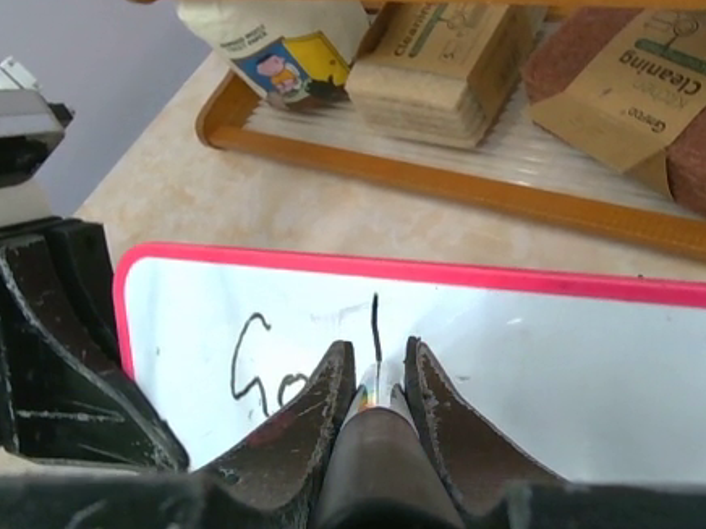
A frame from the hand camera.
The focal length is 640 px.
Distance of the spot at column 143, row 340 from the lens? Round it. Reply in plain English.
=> From where the picture was taken, the spot at column 143, row 340 is about 28 cm away.
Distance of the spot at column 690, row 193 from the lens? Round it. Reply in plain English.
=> From where the picture was taken, the spot at column 690, row 193 is about 32 cm away.
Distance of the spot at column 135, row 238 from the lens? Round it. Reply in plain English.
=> From where the picture was taken, the spot at column 135, row 238 is about 61 cm away.
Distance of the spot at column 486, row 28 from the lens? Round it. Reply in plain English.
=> From where the picture was taken, the spot at column 486, row 28 is about 42 cm away.
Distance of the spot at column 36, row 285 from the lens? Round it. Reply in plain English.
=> From where the picture was taken, the spot at column 36, row 285 is about 28 cm away.
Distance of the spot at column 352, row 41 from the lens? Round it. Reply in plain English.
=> From where the picture was taken, the spot at column 352, row 41 is about 52 cm away.
